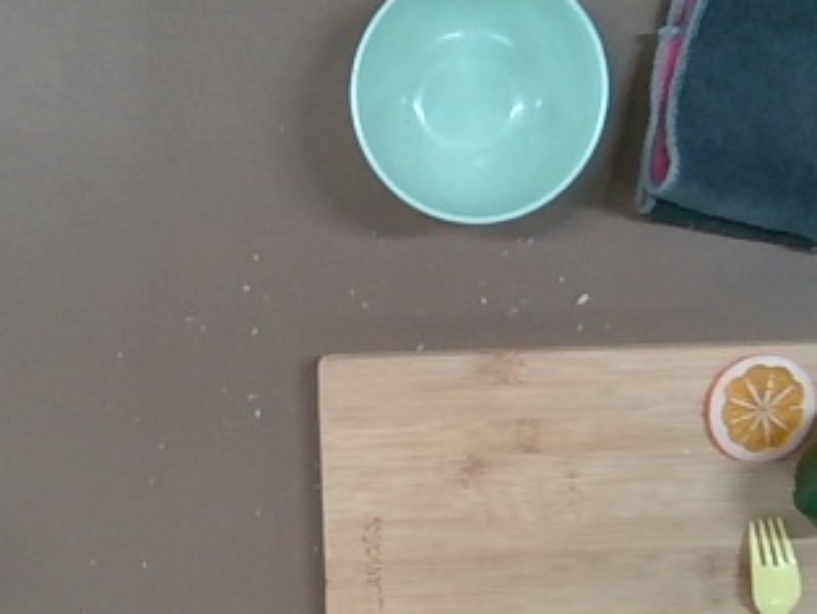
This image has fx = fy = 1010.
<question>Would rotating the camera to the left push the cutting board at (534, 508) further from the centre of view?</question>
<answer>Yes.</answer>
<question>Along a one-metre shelf, which could you line up fewer of, end to end: the green bowl at (482, 87) or the orange slice at (758, 412)?</question>
<answer>The green bowl.</answer>
<question>Suppose the green bowl at (482, 87) and the orange slice at (758, 412) traded containers that were each made to measure. Which would end up with spare room, the green bowl at (482, 87) or the orange slice at (758, 412)?</question>
<answer>The orange slice.</answer>
